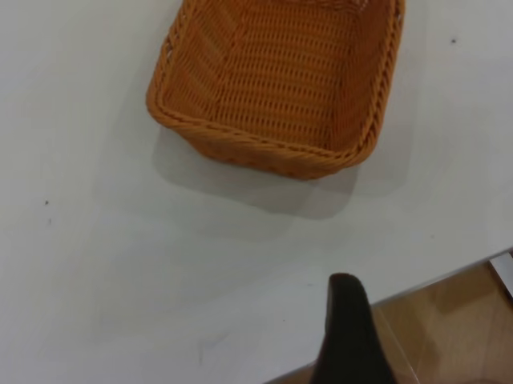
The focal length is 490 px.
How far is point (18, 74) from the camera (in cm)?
54.7
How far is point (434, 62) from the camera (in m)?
0.544
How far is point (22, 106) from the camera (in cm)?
52.8
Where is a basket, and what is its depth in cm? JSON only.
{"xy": [277, 79], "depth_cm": 52.7}
